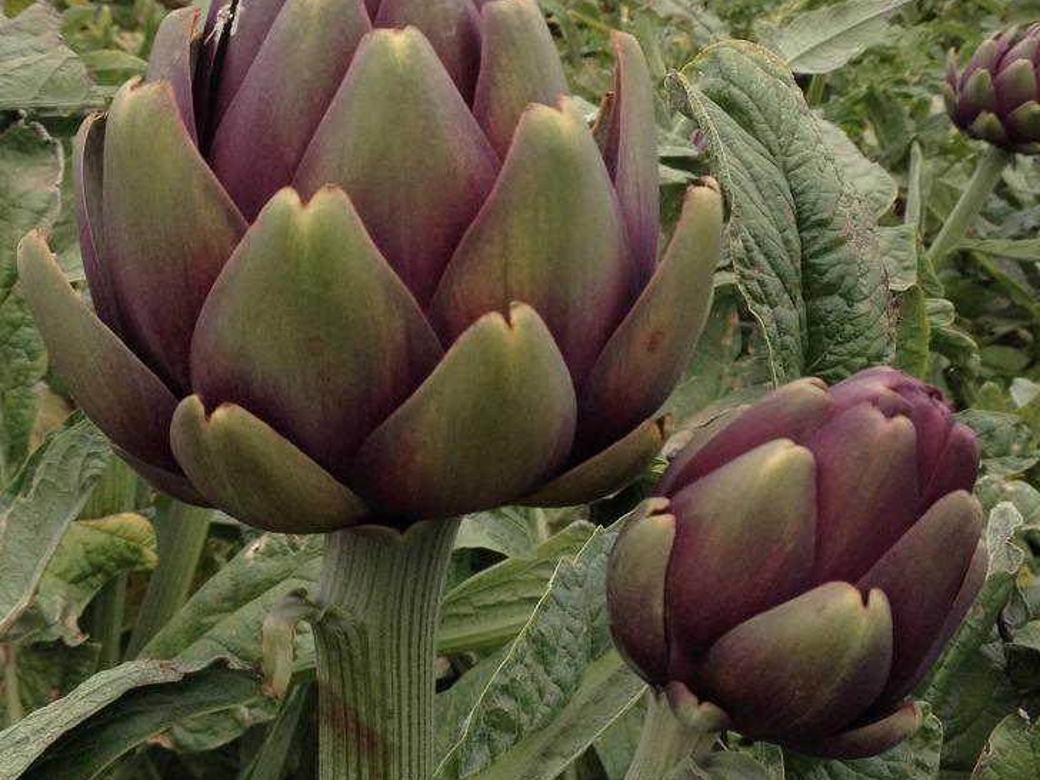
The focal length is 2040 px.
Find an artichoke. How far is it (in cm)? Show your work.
Position in the image: (377, 245)
Edge pixels: (79, 193), (705, 297)
Size in pixels = √((705 − 79)² + (297 − 193)²) = 635 px
Physical size ≈ 11.1 cm
Distance = focal length × physical size ÷ size in pixels = 2040 × 11.1 ÷ 635 = 35.7 cm
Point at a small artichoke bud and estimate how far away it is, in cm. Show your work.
Position in the image: (807, 562)
Edge pixels: (673, 696), (947, 403)
Size in pixels = √((947 − 673)² + (696 − 403)²) = 401 px
Physical size ≈ 7.1 cm
Distance = focal length × physical size ÷ size in pixels = 2040 × 7.1 ÷ 401 = 36.1 cm
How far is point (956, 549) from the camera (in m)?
0.359
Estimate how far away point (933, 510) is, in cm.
35.7
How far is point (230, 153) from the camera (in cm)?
36.3
